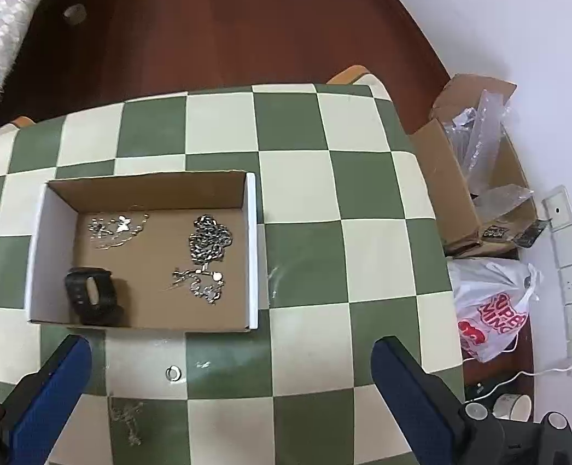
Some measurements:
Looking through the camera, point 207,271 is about 30 centimetres away.
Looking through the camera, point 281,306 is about 30 centimetres away.
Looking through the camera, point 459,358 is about 31 centimetres away.
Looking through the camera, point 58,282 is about 25 centimetres away.
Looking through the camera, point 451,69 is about 94 centimetres away.
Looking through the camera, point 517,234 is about 64 centimetres away.
